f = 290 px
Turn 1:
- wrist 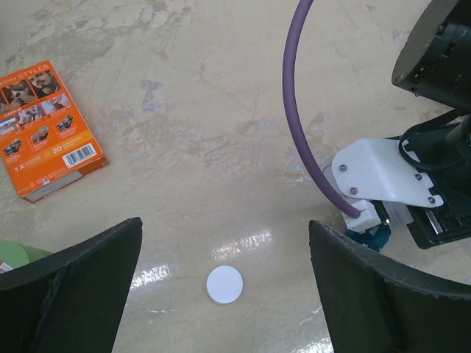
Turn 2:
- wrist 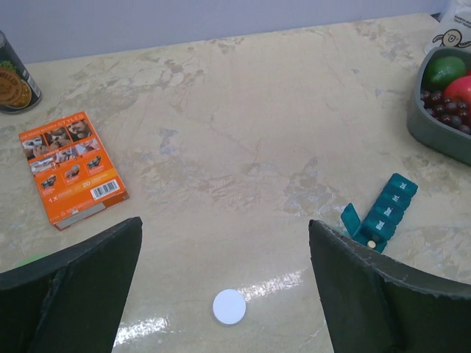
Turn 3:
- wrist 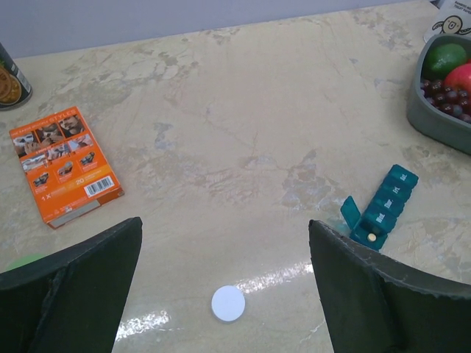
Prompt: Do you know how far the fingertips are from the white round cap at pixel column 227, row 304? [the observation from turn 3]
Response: 0.213 metres

